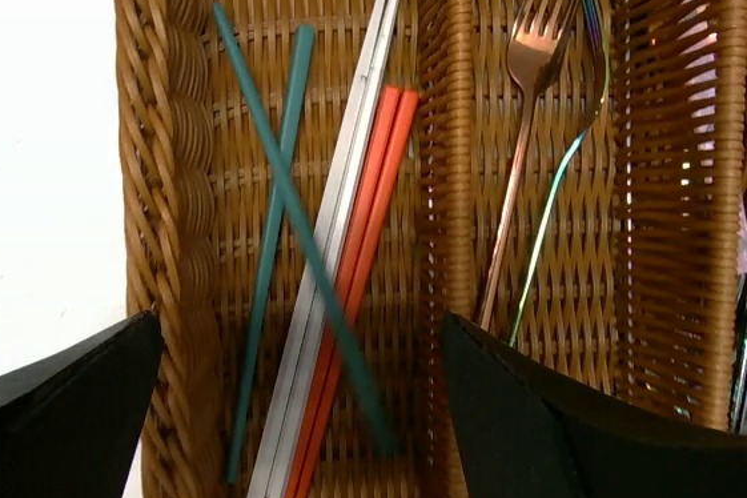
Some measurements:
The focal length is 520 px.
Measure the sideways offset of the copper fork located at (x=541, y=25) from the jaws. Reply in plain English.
9.5 cm to the right.

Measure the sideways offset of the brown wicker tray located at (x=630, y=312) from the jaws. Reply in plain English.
13.4 cm to the right.

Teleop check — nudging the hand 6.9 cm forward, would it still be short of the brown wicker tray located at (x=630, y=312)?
no

